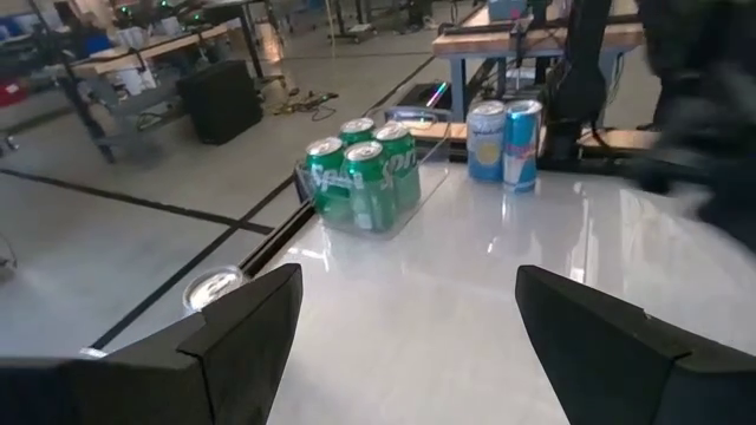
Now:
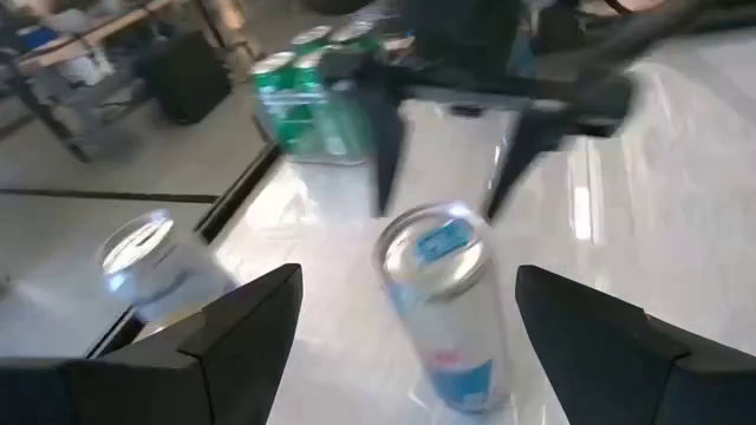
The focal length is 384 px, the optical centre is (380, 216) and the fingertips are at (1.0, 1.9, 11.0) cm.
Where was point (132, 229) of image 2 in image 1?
[210, 280]
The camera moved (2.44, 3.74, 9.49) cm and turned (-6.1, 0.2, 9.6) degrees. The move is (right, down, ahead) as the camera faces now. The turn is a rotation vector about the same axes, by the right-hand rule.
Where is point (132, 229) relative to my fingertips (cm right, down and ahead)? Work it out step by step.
Same point in image 1: (210, 280)
Lens distortion: small
Without the rotation = (210, 280) rotated by (6.1, -0.2, -9.6) degrees = (221, 266)
Parallax in x = 221 - 132 = 89 px
Pixels from centre = 221 - 380 = -159 px
Depth = (focal length · move right - pixels from centre · move ahead) / parallax = (384 · 2.44 - (-159) · 9.49) / 89 = (936.96 - (-1508.91)) / 89 = 2445.87 / 89 = 27.5 cm
Right of the camera ≈ -17.9 cm
Down from the camera ≈ 1.0 cm
Offset = (right, down, depth) - fingertips = (-17.9, 1.0, 27.5) - (1.0, 1.9, 11.0) = (-18.9, -0.9, 16.5) cm
Between the fingers? no
